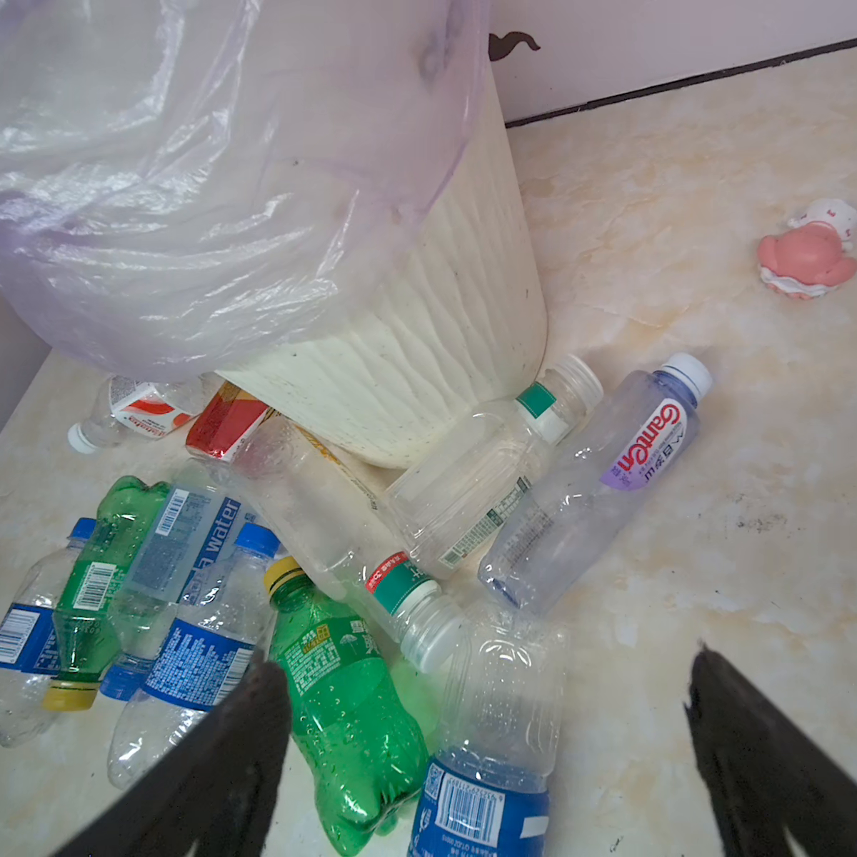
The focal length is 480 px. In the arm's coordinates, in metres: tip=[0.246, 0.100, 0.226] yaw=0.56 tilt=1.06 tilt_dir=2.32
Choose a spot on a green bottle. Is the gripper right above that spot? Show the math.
Green bottle: at (128, 510)
Spot straight below the gripper: (619, 721)
Gap right in the image ≈ -0.377 m
Gap up in the image ≈ 0.141 m
Image right, in the arm's axes = (cos(yaw), sin(yaw)) = (cos(0.56), sin(0.56)) = (0.847, 0.531)
Image up, in the arm's axes = (-sin(yaw), cos(yaw)) = (-0.531, 0.847)
Move = gap right × image right + gap up × image up = -0.377 × (0.847, 0.531) + 0.141 × (-0.531, 0.847) = (-0.394, -0.081) m
Target = tip + move = (0.246, 0.100) + (-0.394, -0.081) = (-0.148, 0.019) m
Distance to move = √((-0.394)² + (-0.081)²) = 0.402 m
Lined up (within 0.02 m)? 0.402 ≥ 0.02, so no
